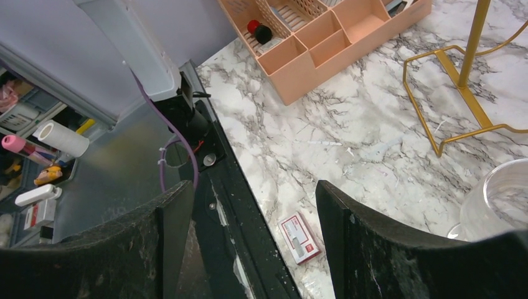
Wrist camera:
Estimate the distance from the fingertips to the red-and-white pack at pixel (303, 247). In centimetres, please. Approximately 26.6 cm.
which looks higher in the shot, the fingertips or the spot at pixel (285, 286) The fingertips.
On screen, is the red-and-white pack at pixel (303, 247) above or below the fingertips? Below.
